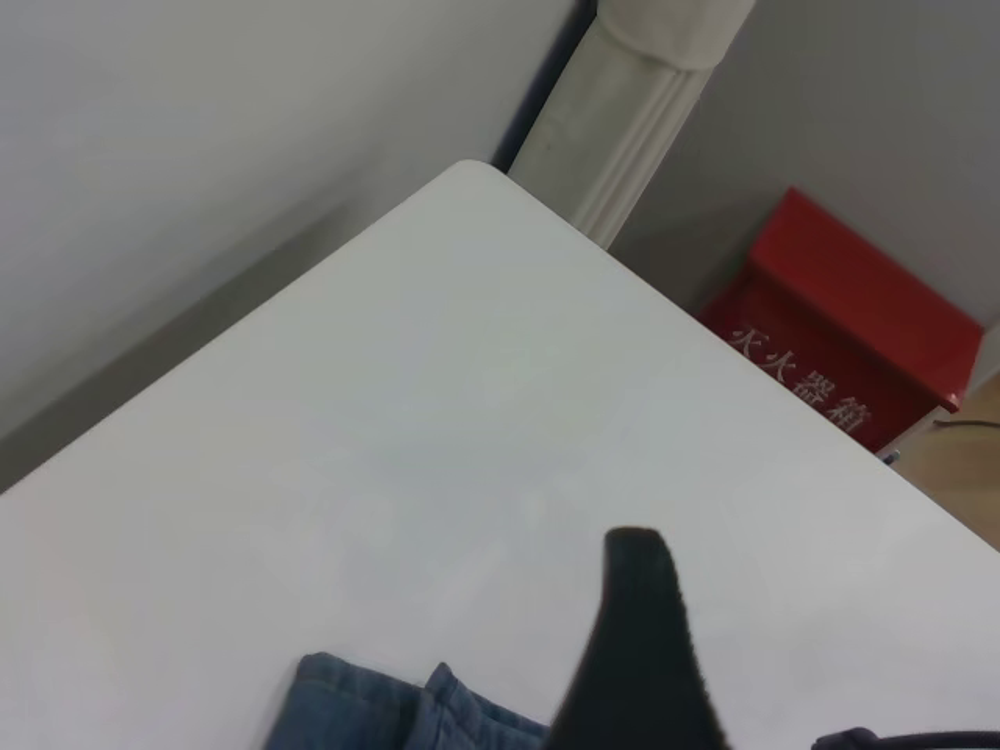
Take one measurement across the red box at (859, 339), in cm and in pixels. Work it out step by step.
Actual size ~ 37.0 cm
Edge pixels: (749, 258), (955, 410)
Apparent size = sqrt((955 - 749)**2 + (410 - 258)**2) = 256 px
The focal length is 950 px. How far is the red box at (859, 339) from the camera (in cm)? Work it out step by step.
Depth = focal length * actual size / apparent size = 950 * 37.0 / 256 = 137.3 cm
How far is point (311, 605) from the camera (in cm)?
52.7
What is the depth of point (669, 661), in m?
0.094
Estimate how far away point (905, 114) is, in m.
1.377
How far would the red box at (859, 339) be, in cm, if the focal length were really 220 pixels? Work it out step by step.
Depth = focal length * actual size / apparent size = 220 * 37.0 / 256 = 31.8 cm
